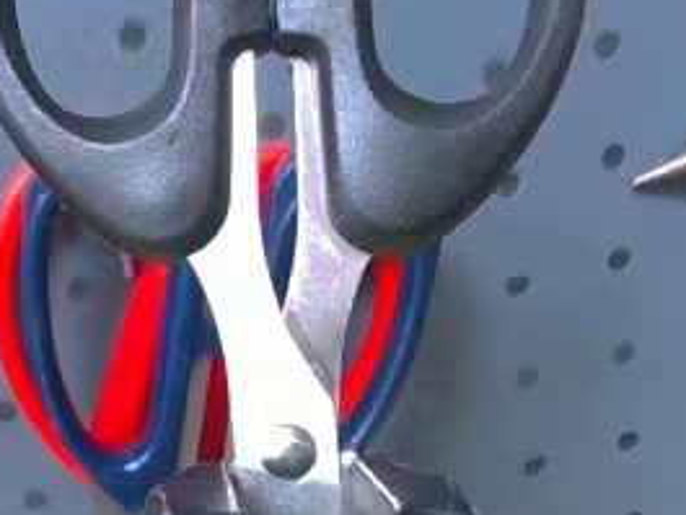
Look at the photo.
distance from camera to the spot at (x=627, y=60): 23 centimeters
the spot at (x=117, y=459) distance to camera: 21 centimeters
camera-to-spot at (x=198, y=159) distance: 10 centimeters
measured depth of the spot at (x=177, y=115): 10 centimeters
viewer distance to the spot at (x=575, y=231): 24 centimeters
